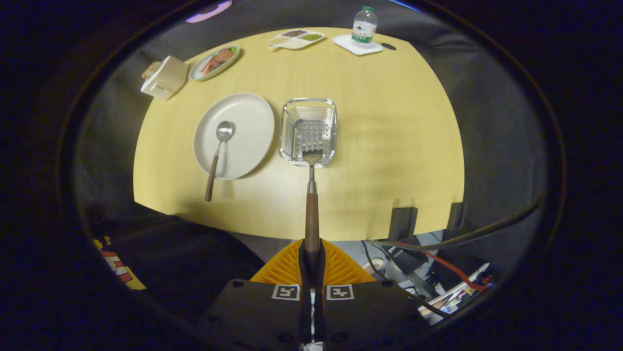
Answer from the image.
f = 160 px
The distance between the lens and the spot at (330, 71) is 0.299 metres.
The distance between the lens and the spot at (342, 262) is 0.099 metres.
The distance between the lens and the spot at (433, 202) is 0.287 metres.
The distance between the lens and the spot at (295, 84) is 0.303 metres.
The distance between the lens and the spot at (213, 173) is 0.270 metres.
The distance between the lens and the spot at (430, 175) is 0.288 metres.
